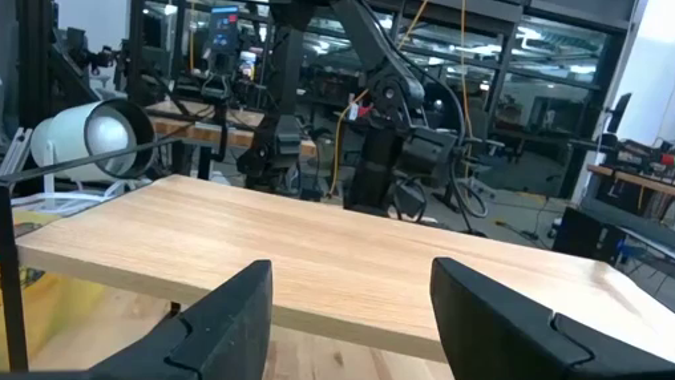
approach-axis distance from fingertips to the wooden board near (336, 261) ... 16.0 cm
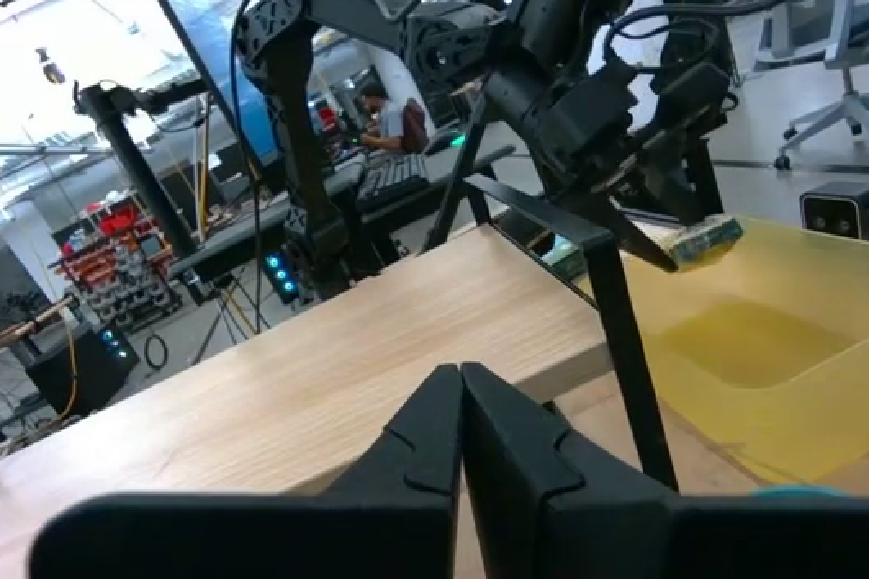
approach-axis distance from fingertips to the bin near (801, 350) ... 19.9 cm
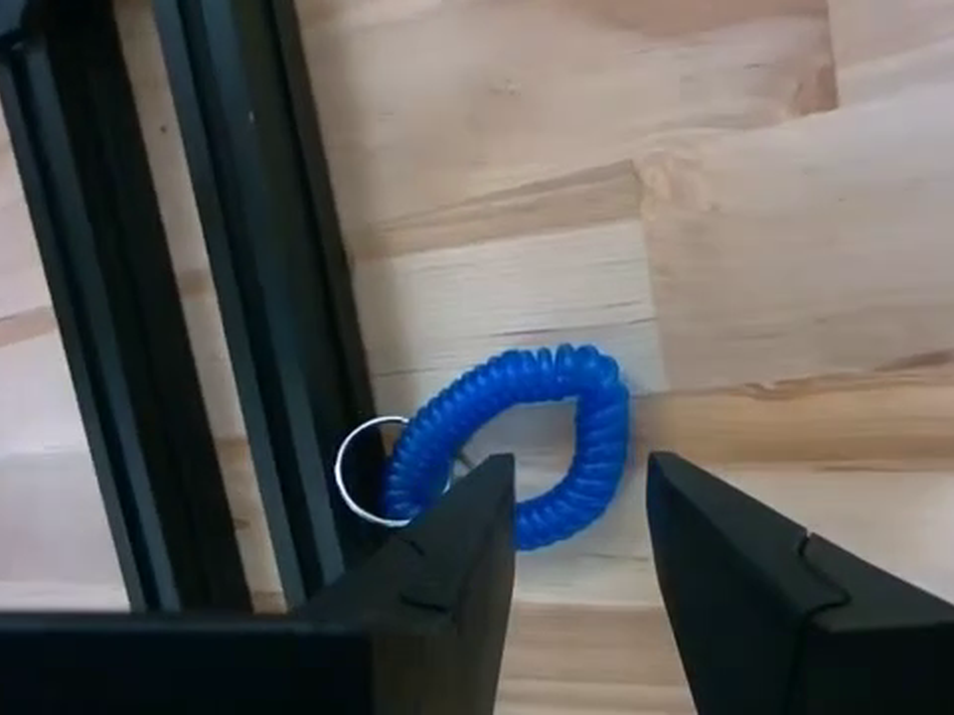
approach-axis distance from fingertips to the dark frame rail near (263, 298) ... 3.2 cm
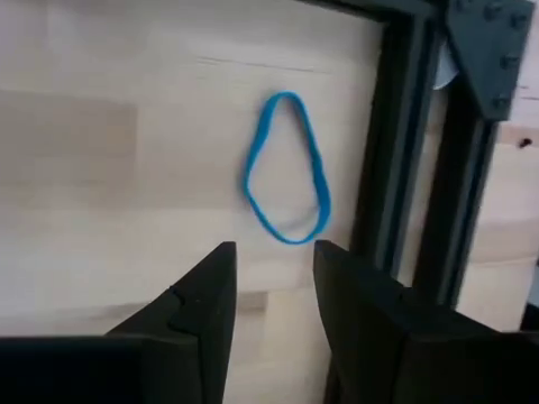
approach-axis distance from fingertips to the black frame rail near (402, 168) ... 8.8 cm
